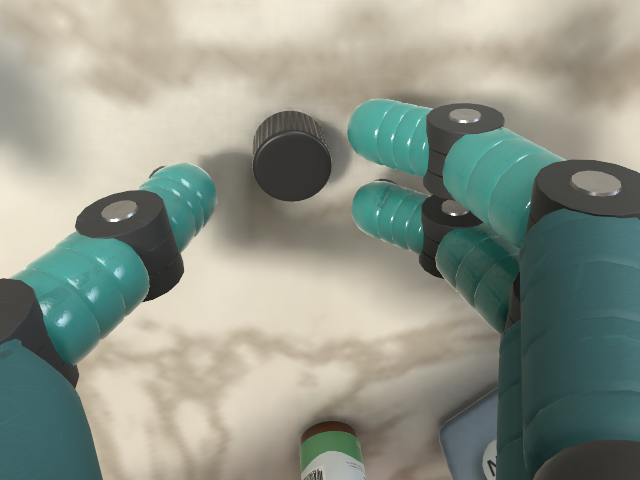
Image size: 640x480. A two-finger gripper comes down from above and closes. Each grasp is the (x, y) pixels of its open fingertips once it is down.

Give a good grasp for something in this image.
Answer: [[212, 158], [366, 140]]

